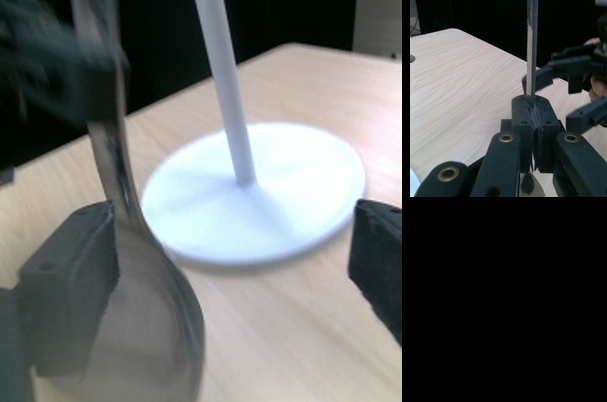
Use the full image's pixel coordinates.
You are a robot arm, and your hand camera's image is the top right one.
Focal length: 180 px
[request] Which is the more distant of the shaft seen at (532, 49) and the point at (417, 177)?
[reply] the point at (417, 177)
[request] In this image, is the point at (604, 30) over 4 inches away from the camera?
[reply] yes
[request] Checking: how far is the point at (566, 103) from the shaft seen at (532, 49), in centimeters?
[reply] 36.5 centimeters
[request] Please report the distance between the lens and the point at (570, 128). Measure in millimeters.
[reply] 140 millimeters
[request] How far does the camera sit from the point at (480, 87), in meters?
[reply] 0.403 meters
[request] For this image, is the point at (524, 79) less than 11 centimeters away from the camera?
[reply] no
